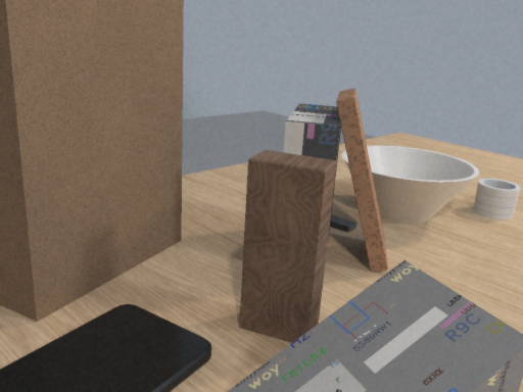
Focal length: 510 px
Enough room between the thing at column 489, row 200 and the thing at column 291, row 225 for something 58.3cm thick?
No.
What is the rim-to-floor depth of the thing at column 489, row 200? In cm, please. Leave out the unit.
2.6
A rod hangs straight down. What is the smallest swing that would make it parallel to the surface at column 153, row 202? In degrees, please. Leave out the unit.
0
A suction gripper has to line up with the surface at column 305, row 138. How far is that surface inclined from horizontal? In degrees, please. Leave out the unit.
90
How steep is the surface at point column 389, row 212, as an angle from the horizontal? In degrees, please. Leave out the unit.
55
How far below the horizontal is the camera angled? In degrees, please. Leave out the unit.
19
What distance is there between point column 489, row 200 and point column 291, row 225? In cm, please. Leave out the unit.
32.4
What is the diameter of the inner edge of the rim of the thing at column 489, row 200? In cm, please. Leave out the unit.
3.2
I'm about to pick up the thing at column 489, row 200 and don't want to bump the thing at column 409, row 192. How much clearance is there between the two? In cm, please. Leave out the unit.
3.0
